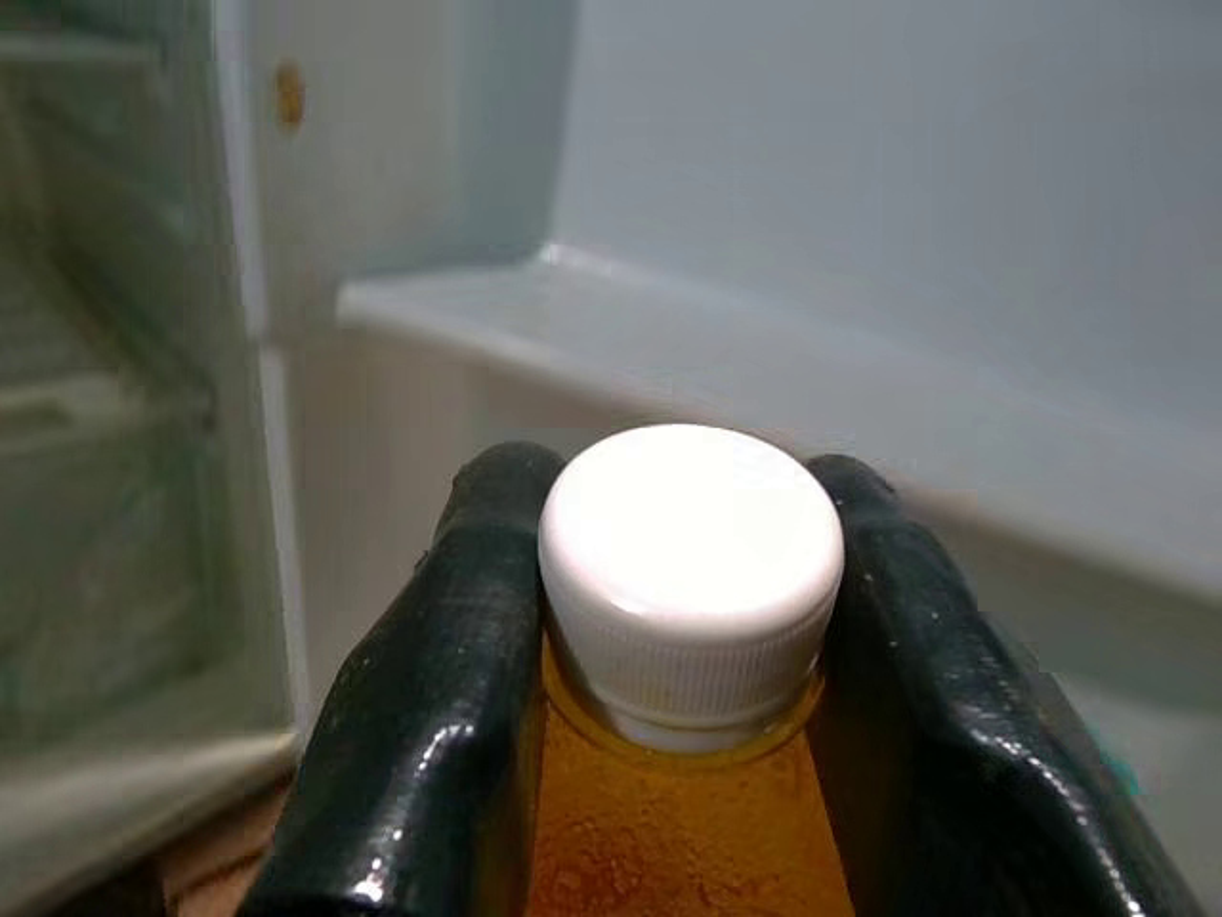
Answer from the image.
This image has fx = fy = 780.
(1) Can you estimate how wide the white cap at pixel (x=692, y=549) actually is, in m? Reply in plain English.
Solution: The width of the white cap at pixel (x=692, y=549) is 0.026 meters.
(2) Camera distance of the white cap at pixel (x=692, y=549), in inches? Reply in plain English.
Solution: In camera coordinates, the white cap at pixel (x=692, y=549) has a depth of 2.7 inches.
